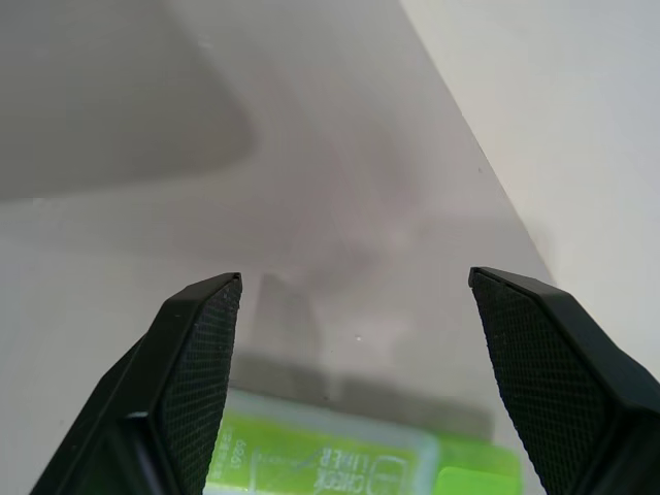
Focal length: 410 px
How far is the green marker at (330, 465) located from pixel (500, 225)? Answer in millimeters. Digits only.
105

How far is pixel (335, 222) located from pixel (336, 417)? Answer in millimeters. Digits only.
61

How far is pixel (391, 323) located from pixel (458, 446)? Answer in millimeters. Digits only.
47

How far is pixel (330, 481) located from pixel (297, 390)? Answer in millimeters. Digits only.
27

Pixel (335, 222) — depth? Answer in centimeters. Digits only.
13.3

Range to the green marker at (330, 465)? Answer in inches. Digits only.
4.7

